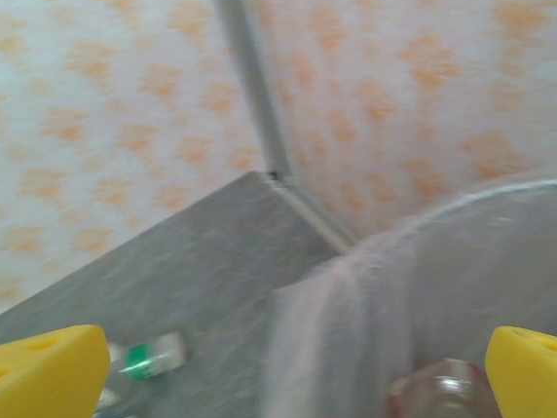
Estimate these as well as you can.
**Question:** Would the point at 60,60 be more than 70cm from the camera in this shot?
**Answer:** nope

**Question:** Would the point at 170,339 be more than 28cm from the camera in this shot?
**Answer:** yep

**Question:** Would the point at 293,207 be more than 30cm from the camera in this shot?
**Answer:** yep

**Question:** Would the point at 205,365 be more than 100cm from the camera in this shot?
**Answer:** nope

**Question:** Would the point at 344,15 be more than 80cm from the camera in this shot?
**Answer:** nope

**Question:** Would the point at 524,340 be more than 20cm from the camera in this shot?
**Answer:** nope

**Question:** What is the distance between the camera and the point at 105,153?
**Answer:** 57.1cm

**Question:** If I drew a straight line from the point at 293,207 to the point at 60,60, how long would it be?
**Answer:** 37.9cm

